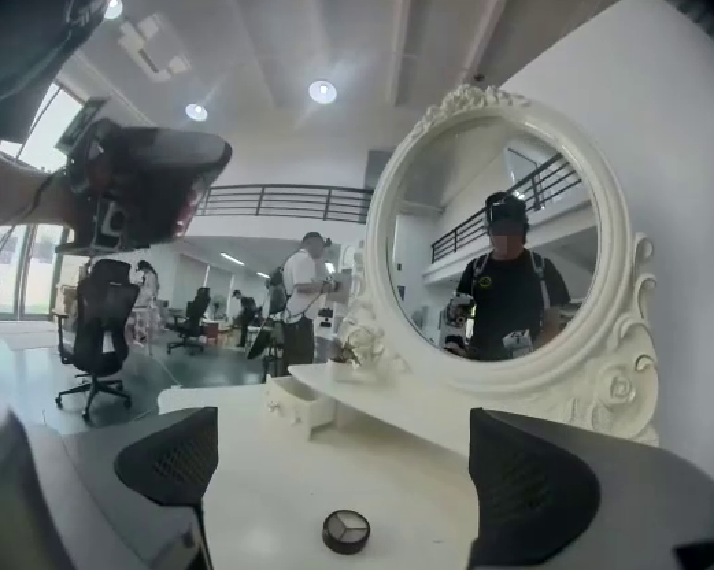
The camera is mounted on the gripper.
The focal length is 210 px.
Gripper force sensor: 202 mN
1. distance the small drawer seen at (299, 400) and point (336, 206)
Roughly 3.92 metres in a straight line.
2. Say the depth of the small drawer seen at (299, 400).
About 0.31 metres.
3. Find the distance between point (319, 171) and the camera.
Roughly 3.88 metres from the viewpoint.
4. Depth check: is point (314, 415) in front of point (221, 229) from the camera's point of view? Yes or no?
Yes
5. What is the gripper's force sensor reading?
The gripper's force sensor reads 202 mN.
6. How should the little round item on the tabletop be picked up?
Grip it gently by its sides.
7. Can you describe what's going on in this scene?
A gripper is held over a white dressing table with an ornate mirror, which reflects a person in a black shirt and dark headgear. Behind it is a bright, open room with office chairs, a railing along an upper level and a few other people.
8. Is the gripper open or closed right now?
It is open.
